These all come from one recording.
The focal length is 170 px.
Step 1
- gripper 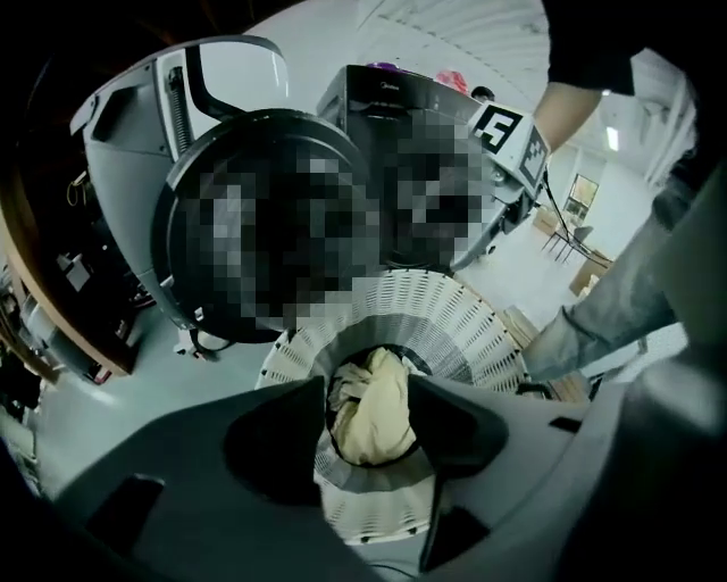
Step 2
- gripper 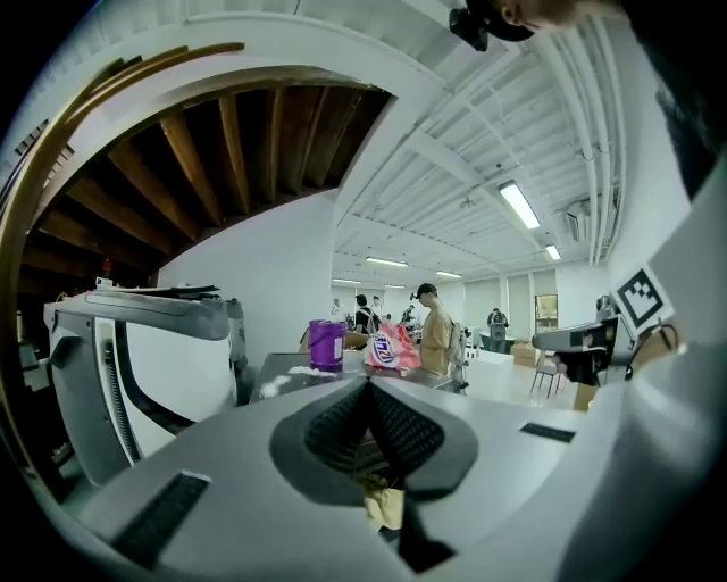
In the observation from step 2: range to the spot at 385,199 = 216 cm
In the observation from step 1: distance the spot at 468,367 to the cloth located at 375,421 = 25 cm
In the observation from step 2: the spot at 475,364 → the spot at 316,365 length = 277 cm
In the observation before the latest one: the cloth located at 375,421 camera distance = 36 cm
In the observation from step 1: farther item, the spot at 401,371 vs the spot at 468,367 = the spot at 401,371
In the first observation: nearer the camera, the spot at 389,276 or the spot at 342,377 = the spot at 389,276
